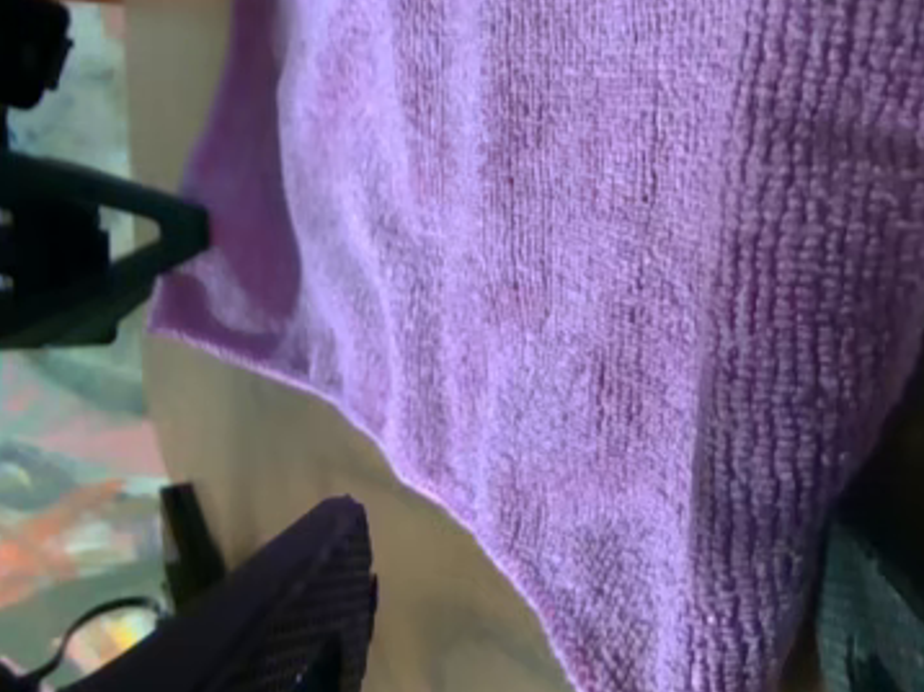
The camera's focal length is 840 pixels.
Projected onto the approach axis, the distance from the fingertips to the mauve cloth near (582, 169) comes to 2 inches.
The alignment correction needed for the mauve cloth in the gripper frame is 0 inches to the left and 1 inch up.
